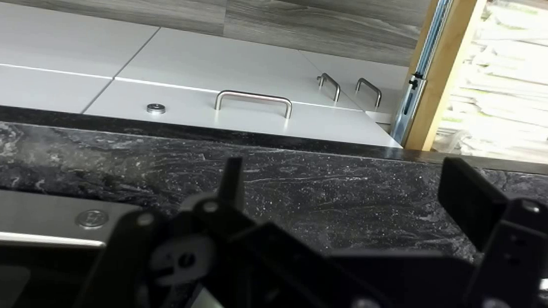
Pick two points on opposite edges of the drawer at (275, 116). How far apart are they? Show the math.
True size: about 41.2 cm
Endpoints: (99, 97), (381, 128)
Size in pixels = sqrt((381 - 99)^2 + (128 - 97)^2) = 284 px
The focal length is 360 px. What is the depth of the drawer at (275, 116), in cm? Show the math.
Distance = focal length * true size / size in pixels = 360 * 41.2 / 284 = 52.2 cm
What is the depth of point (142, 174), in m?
0.394
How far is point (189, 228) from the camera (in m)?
0.112
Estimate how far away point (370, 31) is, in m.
1.283
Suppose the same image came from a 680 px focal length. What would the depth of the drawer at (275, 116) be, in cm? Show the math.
Distance = focal length * true size / size in pixels = 680 * 41.2 / 284 = 98.6 cm
